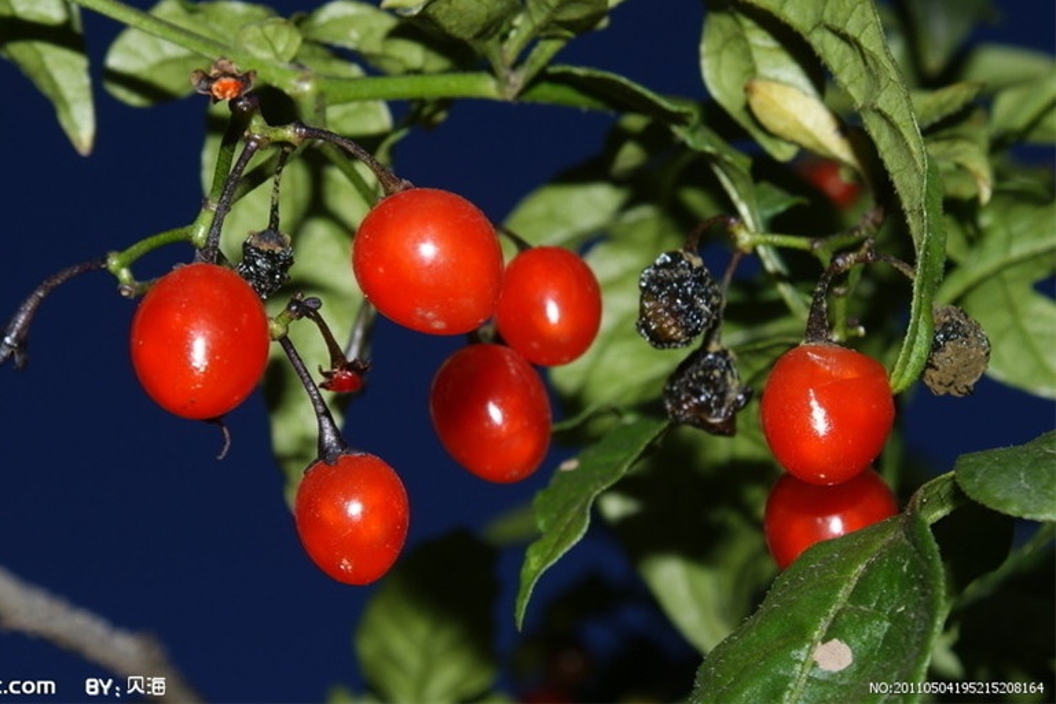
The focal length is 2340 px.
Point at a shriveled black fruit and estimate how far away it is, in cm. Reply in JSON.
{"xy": [677, 300], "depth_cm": 16.2}
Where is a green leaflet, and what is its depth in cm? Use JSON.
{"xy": [825, 24], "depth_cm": 15.9}
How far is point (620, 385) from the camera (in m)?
0.202
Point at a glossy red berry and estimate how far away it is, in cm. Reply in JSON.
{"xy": [200, 341], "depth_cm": 14.1}
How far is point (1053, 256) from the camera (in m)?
0.187
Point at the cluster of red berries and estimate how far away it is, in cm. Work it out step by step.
Position in the image: (407, 288)
Opposite edges: (52, 275), (580, 354)
Apparent span = √((580 - 52)² + (354 - 275)²) = 534 px
True span ≈ 3.4 cm
Depth = focal length × true span / apparent span = 2340 × 3.4 / 534 = 14.9 cm
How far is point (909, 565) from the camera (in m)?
0.140
